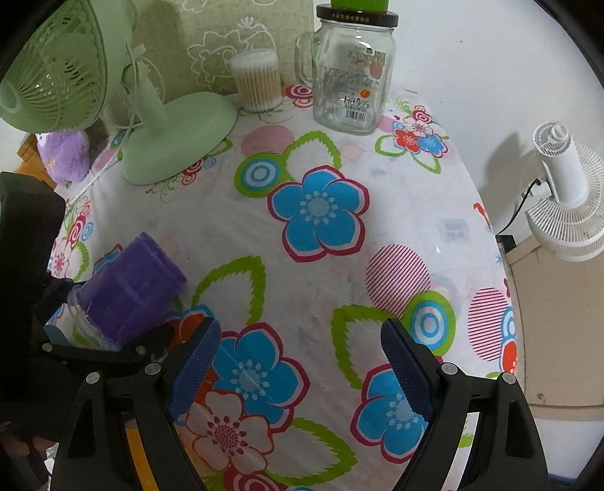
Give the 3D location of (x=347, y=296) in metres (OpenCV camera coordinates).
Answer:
(0.033, 0.027, 0.161)

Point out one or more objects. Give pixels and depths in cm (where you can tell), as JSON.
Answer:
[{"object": "green desk fan", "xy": [177, 140], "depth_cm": 21.5}, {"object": "cotton-swab tub", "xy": [259, 81], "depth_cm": 21.0}, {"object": "white fan", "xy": [566, 196]}, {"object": "glass jar", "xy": [353, 72]}]

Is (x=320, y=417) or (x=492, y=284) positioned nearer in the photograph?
(x=320, y=417)

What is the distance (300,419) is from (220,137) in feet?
0.923

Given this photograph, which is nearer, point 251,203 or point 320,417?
point 320,417

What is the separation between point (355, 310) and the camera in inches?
6.16

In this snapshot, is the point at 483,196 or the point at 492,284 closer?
the point at 492,284

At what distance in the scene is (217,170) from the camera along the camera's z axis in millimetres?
213

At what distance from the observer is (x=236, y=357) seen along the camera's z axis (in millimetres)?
149

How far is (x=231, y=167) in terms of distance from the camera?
0.213 meters

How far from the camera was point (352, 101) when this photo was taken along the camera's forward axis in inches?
7.00

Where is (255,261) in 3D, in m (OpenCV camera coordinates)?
(-0.034, 0.003, 0.175)

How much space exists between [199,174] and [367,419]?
0.861 feet

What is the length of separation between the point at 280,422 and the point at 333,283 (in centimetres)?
10.7

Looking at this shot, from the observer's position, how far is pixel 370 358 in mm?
143

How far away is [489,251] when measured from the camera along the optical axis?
0.165m

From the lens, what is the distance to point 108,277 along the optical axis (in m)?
0.112

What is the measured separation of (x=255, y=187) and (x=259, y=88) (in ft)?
0.461
